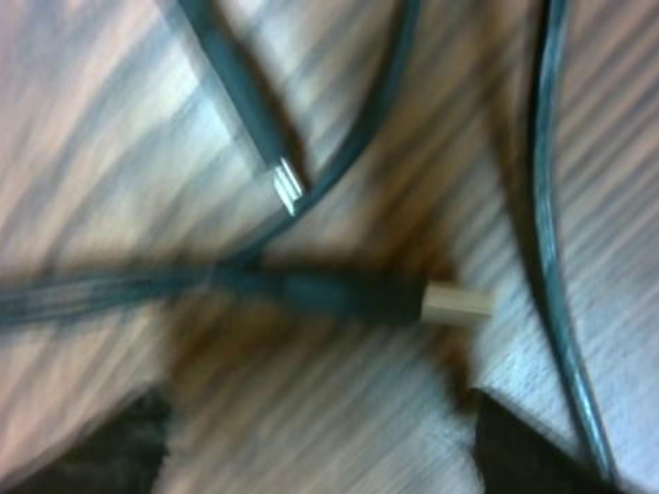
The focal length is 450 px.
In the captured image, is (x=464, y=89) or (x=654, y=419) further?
(x=654, y=419)

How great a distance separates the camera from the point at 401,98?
0.263 feet

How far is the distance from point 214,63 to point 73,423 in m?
0.092

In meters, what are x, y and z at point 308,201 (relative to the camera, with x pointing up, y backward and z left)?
(0.009, -0.087, 0.004)

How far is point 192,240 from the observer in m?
0.092

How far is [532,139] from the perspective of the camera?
80 millimetres

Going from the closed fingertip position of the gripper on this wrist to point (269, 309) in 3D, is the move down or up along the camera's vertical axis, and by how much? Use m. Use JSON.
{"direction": "up", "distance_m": 0.021}

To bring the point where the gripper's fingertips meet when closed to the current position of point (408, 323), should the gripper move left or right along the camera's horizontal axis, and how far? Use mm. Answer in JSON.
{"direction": "right", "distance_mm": 17}

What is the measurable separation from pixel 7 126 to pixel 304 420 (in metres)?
0.088

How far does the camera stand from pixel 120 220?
0.298ft

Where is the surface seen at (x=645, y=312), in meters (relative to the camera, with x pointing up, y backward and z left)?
(-0.014, -0.092, -0.066)

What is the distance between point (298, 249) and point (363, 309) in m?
0.018

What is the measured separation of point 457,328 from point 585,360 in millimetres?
29

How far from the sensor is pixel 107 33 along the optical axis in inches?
3.12

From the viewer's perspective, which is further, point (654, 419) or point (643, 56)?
point (654, 419)

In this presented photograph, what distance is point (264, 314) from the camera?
9.6 centimetres

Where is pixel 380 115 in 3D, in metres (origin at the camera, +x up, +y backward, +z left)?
(0.024, -0.081, -0.009)

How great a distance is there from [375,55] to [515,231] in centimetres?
4.3

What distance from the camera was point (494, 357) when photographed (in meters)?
0.097

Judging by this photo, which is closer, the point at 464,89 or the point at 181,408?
the point at 464,89

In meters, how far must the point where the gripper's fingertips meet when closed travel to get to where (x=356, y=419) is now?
0.014

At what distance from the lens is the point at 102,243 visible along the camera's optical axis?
0.093 meters

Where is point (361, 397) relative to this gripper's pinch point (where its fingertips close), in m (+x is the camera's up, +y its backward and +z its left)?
(0.000, -0.008, -0.008)

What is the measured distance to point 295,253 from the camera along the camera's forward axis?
0.299 ft

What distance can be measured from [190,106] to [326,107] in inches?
1.00
